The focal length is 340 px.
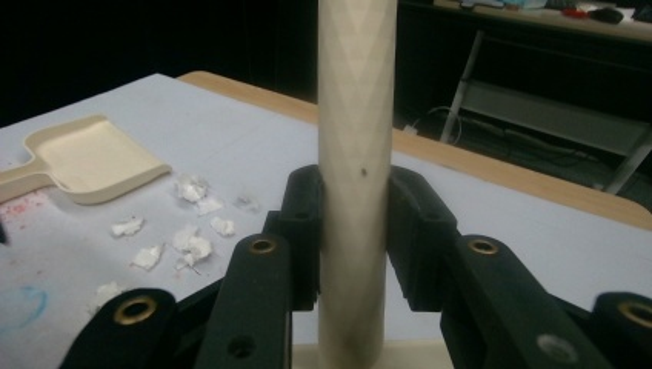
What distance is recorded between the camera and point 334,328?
3.92 inches

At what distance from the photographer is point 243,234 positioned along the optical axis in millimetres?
329

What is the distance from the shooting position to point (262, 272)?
6.3 centimetres

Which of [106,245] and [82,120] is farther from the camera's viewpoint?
[82,120]

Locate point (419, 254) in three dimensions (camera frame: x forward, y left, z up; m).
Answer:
(0.075, -0.021, -0.016)

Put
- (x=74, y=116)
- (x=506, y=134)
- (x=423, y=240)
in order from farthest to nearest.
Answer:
1. (x=506, y=134)
2. (x=74, y=116)
3. (x=423, y=240)

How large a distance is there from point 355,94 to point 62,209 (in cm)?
37.7

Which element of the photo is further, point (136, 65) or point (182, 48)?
point (182, 48)

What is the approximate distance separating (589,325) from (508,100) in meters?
1.722

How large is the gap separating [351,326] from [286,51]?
64.14 inches

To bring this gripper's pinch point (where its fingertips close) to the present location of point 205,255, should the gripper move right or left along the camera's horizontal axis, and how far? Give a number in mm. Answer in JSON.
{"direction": "left", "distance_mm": 116}

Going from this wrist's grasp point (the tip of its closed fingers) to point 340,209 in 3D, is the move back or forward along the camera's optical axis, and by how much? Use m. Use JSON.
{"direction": "back", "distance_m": 0.021}

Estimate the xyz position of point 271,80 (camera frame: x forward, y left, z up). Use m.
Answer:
(1.605, 0.259, 0.497)

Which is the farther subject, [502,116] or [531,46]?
[502,116]

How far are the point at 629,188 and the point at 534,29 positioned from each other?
3.678ft

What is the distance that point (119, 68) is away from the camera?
1165 mm

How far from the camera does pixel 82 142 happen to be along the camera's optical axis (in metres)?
0.435

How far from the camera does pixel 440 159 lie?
1.598 feet

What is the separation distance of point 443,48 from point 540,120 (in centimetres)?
55.4

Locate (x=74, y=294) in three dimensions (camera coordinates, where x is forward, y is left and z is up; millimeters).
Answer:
(266, 201, -89)

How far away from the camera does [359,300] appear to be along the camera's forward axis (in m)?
0.096

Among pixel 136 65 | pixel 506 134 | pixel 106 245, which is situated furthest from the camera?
pixel 506 134

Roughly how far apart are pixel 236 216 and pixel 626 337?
12.83 inches

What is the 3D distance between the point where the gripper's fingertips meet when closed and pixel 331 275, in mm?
27

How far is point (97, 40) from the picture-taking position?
107.7 centimetres

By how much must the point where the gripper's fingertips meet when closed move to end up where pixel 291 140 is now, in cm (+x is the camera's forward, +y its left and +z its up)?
(36.0, 5.7, 6.8)

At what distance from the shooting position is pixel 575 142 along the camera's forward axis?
1517 mm
